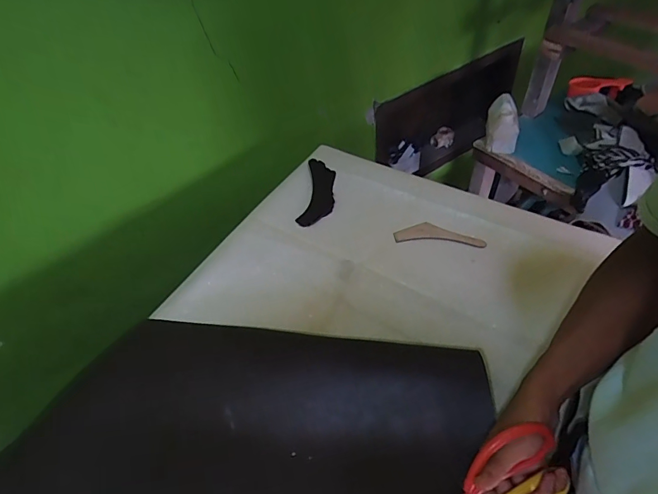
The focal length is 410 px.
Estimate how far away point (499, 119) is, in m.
0.969
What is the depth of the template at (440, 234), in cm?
71.5
